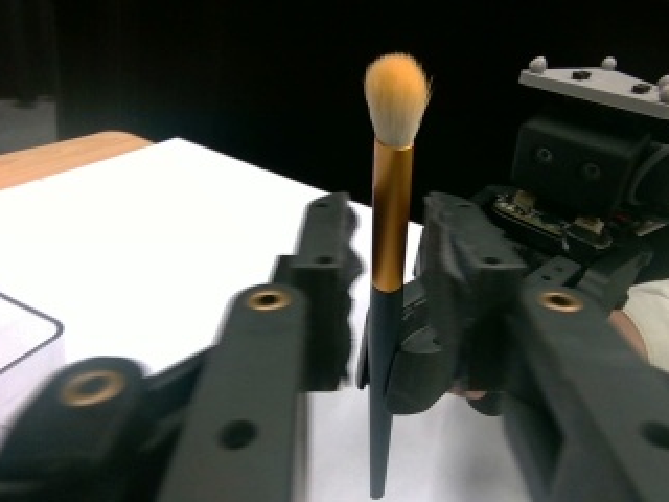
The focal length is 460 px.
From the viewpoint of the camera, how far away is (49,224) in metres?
0.380

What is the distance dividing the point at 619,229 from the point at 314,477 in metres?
0.188

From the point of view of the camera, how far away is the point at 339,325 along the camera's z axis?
0.285ft

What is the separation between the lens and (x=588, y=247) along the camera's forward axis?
6.46 inches

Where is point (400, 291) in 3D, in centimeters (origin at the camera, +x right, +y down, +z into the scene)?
(1.5, 0.9, 10.0)

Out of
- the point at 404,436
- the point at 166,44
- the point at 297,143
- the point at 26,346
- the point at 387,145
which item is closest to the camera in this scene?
the point at 387,145

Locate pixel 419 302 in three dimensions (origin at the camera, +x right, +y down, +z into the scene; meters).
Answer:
(0.026, 0.016, 0.138)

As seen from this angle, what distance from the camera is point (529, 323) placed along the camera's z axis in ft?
0.241

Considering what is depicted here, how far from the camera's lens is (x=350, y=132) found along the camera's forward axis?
103.4 centimetres

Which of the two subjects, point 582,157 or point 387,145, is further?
point 582,157

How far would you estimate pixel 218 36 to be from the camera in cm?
112.6

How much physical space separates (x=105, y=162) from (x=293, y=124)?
2.129 feet

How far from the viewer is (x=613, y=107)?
0.154 metres

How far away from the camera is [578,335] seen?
68 mm

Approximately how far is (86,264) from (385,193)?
0.324 meters

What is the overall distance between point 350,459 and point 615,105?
213 millimetres

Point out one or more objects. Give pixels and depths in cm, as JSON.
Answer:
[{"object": "makeup brush", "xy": [391, 210], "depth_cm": 9.1}]

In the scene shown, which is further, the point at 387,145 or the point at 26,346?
the point at 26,346
